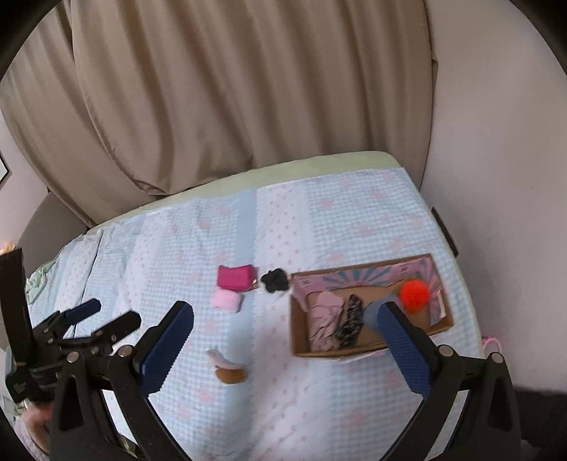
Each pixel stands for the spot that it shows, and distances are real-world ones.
- For the log: distance between the spot at <448, 165> and the spot at <330, 423>? Roughly is fine.
- 86 centimetres
- How much distance separates the camera from the spot at <330, 423>? Roughly is fine.
- 32 centimetres
- How far away does the spot at <240, 260> sit from the point where this was shot? Roughly is fine.
- 62 centimetres
